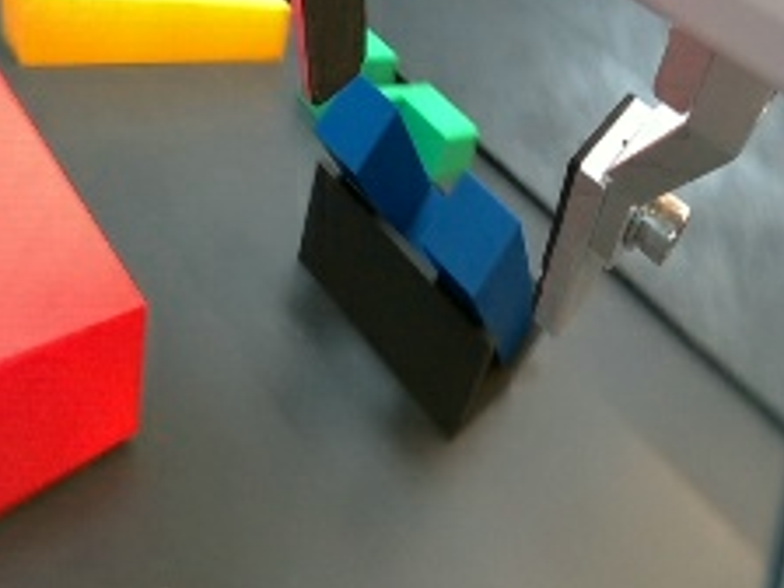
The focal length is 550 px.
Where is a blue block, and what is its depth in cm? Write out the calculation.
Pixel: (365, 131)
Endpoints: (351, 180), (404, 134)
Span in the image = sqrt((404 - 351)**2 + (180 - 134)**2) = 70 px
Actual span ~ 3.1 cm
Distance from the camera = focal length * actual span / span in the image = 550 * 3.1 / 70 = 24.4 cm
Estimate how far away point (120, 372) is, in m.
0.19
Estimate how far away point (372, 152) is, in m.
0.25
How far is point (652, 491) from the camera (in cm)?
29.4
